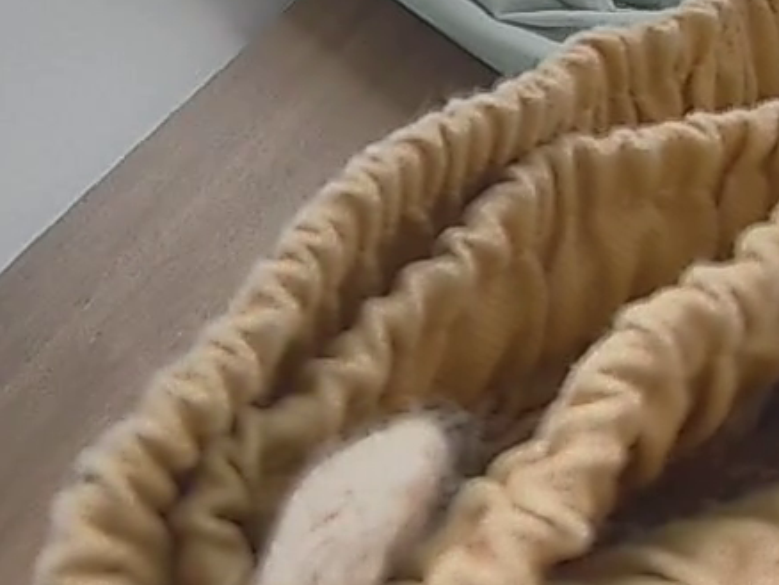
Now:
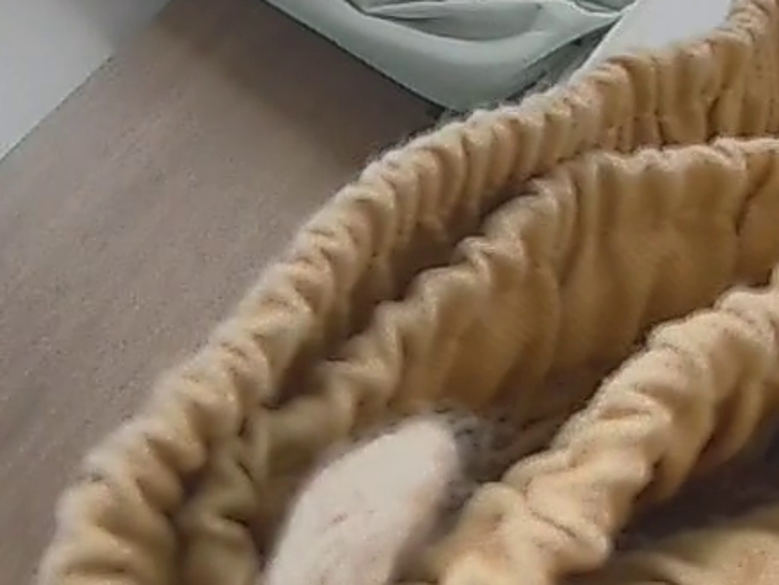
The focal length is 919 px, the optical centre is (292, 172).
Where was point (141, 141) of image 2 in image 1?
[272, 134]
